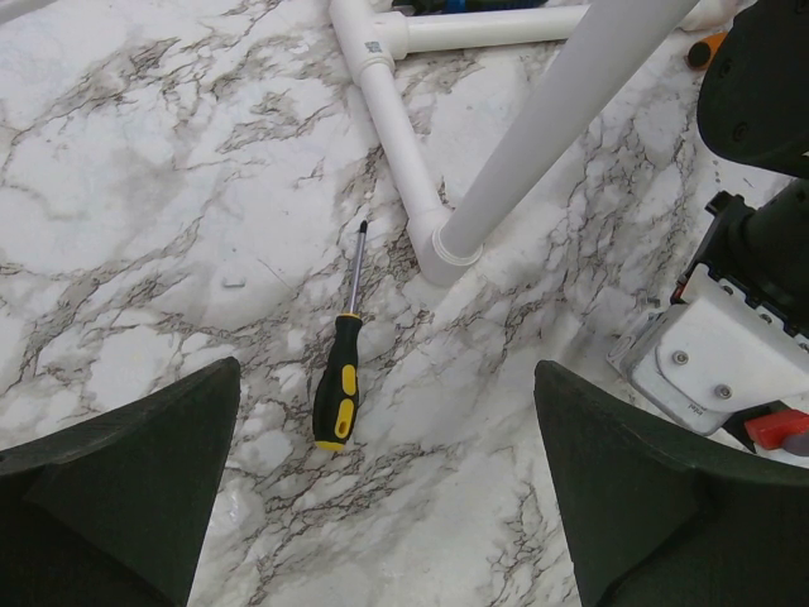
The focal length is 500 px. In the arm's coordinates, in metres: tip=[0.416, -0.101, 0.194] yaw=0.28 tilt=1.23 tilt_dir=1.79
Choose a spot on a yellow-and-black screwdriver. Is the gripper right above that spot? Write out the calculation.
Yellow-and-black screwdriver: pixel (338, 391)
Going straight down, the gripper lands at: (349, 431)
Error right in the image ≈ -0.008 m
Error up in the image ≈ 0.022 m
Image right, in the arm's axes = (cos(yaw), sin(yaw)) = (cos(0.28), sin(0.28)) = (0.961, 0.276)
Image up, in the arm's axes = (-sin(yaw), cos(yaw)) = (-0.276, 0.961)
Move = error right * image right + error up * image up = -0.008 * (0.961, 0.276) + 0.022 * (-0.276, 0.961) = (-0.014, 0.019) m
New position = tip + move = (0.416, -0.101) + (-0.014, 0.019) = (0.402, -0.082) m
Distance to move = sqrt((-0.014)^2 + 0.019^2) = 0.024 m
Lined up (within 0.02 m)? 0.024 >= 0.02, so no
